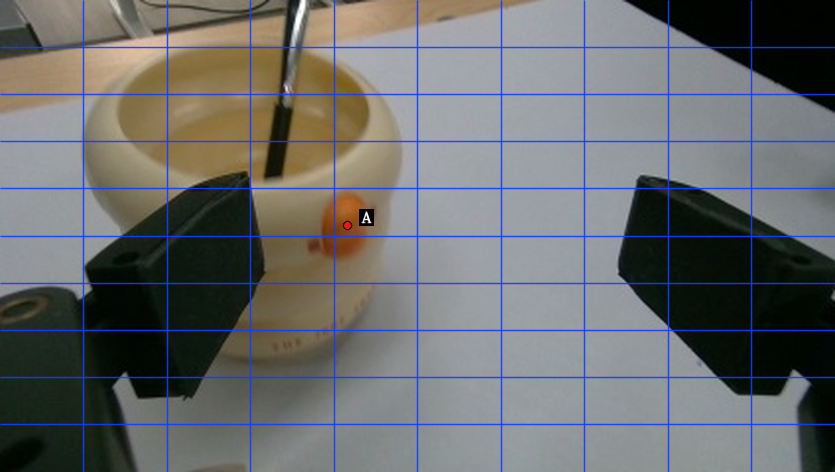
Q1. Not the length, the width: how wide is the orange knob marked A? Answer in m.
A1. 0.014m

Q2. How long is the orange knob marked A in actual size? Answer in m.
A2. 0.020m

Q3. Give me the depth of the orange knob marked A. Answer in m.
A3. 0.127m

